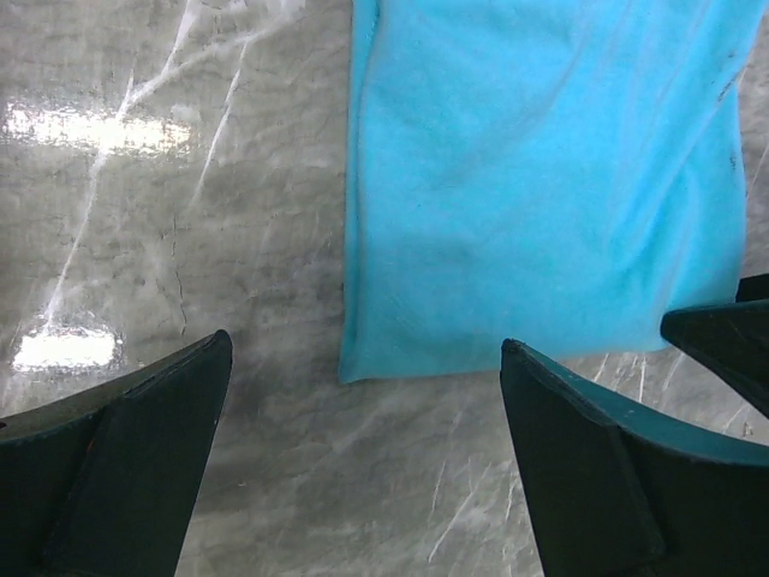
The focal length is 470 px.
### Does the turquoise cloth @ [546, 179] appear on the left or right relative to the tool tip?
right

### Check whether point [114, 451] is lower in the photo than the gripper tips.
yes

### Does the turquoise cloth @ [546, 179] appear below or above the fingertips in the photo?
above

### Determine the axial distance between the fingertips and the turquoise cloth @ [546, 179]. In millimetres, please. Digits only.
84

